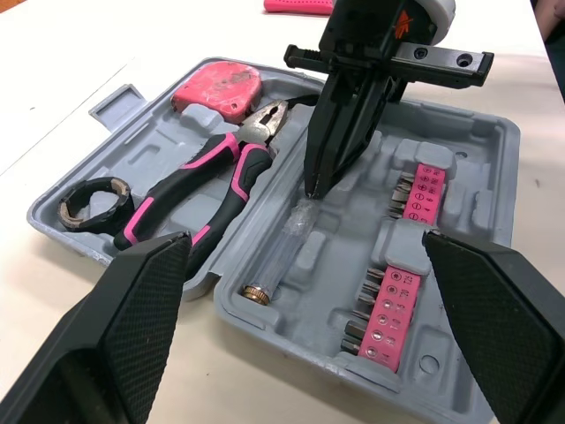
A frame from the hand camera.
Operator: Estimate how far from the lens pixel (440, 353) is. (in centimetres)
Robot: 14.9 cm
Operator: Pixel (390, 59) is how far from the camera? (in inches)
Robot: 6.5 in
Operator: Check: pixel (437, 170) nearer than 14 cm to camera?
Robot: No
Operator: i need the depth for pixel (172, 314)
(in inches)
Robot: 3.5 in
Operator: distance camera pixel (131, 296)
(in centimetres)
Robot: 6.5 cm
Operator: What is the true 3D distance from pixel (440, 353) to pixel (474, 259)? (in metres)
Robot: 0.093 m
